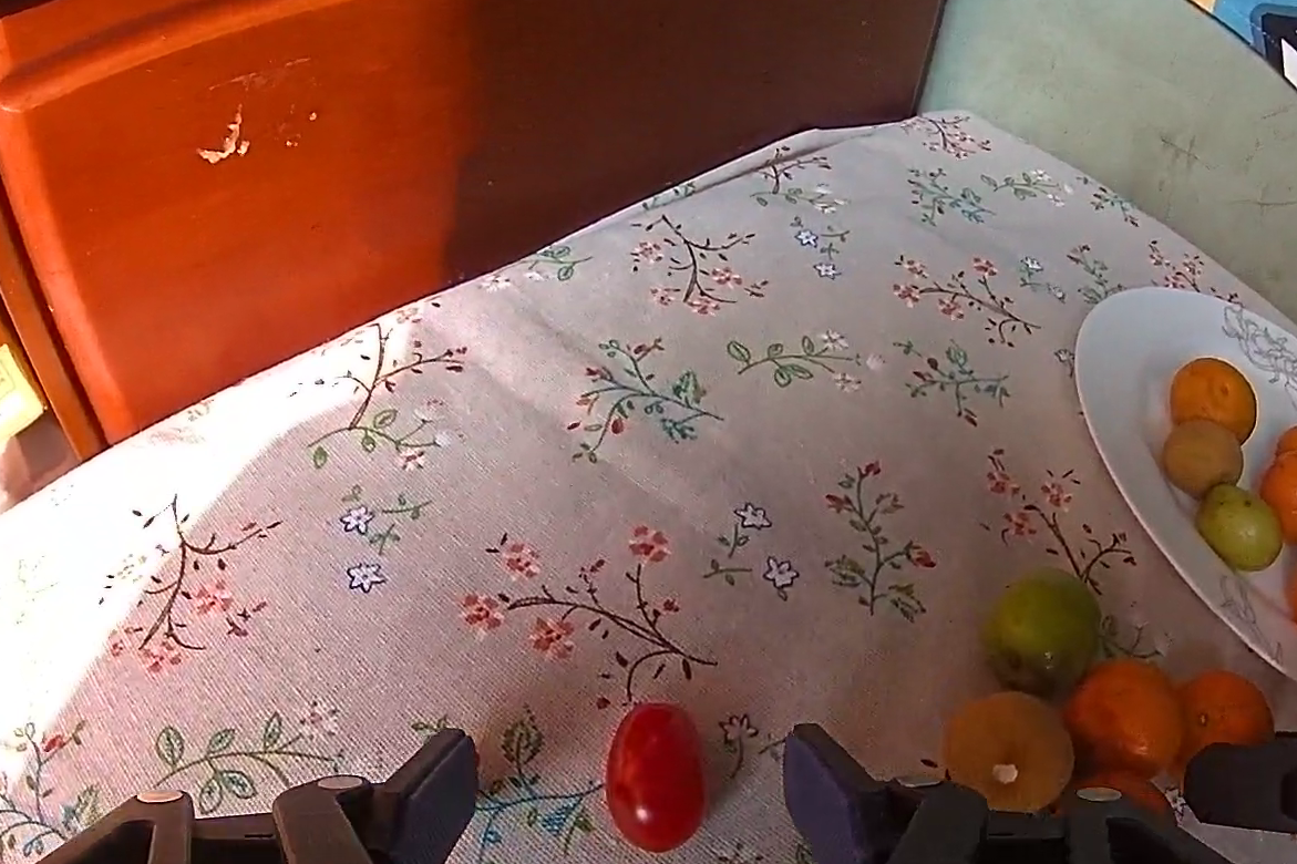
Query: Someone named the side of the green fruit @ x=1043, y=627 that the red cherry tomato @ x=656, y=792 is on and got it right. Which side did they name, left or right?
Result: Left.
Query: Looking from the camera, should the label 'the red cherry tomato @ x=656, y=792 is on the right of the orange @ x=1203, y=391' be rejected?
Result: Yes.
